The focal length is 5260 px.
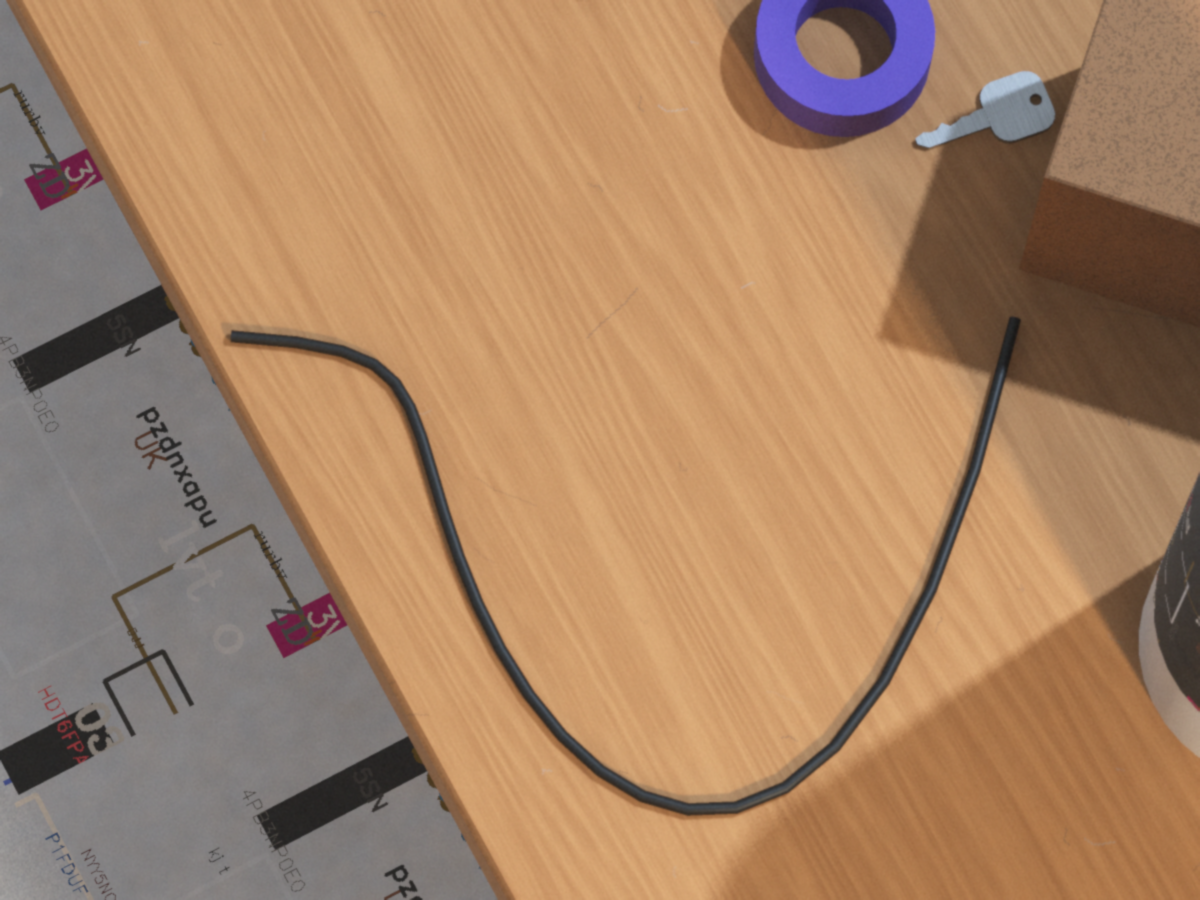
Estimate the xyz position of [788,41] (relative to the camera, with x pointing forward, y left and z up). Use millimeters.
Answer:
(1651, -59, 128)

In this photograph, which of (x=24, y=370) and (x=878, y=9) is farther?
(x=24, y=370)

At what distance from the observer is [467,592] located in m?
1.614

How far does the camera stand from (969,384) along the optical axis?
1.639m

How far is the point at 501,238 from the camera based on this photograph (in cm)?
165.1

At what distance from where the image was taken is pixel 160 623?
7.405 feet

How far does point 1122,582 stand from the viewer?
1621mm

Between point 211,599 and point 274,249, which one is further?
point 211,599

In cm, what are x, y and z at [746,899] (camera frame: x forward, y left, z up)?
(159.0, -4.4, -13.6)

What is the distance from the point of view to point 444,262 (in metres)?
1.648

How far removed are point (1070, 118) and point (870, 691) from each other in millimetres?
185

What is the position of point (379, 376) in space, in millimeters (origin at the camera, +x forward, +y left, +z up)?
(1634, 69, 23)

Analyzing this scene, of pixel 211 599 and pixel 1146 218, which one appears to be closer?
pixel 1146 218

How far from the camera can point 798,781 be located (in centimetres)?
159.7

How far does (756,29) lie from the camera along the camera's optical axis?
1.655m

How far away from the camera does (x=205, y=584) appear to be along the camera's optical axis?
2263 mm

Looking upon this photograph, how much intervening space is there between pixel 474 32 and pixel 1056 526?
24.3cm

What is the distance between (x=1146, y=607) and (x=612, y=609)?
0.535ft

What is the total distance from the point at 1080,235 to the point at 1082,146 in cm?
4.1

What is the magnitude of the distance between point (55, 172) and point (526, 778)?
78.2cm
